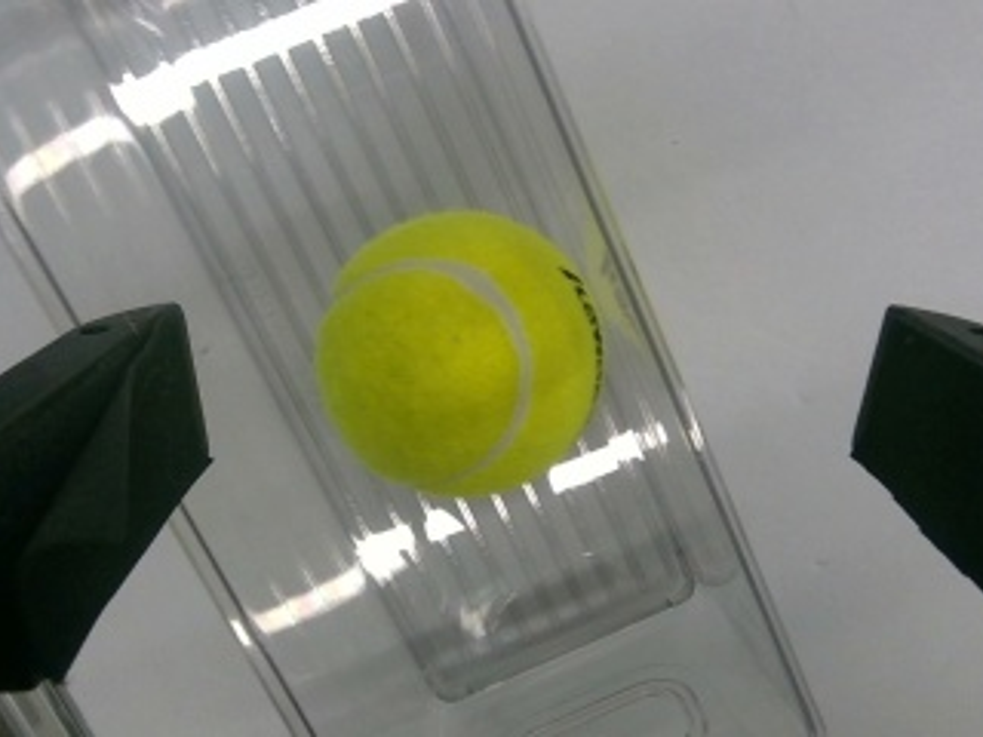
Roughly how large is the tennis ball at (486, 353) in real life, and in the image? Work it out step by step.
Actual size ≈ 6.2 cm
Edge pixels: (317, 353), (600, 353)
Size in pixels = 600 - 317 = 283 px
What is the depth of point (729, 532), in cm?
21.2
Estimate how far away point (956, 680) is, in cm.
22.5
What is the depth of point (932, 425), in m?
0.081
